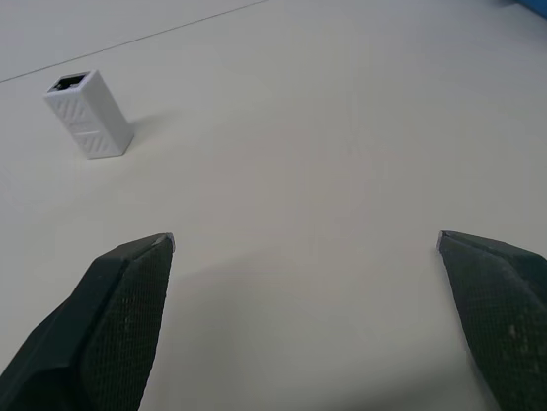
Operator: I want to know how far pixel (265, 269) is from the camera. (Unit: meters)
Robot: 0.113 meters.
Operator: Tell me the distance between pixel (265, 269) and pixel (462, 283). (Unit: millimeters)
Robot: approx 52 millimeters
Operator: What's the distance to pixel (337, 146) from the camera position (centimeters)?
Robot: I'd estimate 14.7 centimeters.
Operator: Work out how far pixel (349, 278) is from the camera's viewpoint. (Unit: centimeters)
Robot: About 10.7 centimeters.
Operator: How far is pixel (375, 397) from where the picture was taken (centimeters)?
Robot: The camera is 8.6 centimeters from pixel (375, 397).
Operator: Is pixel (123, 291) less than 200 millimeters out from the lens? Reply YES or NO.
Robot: YES
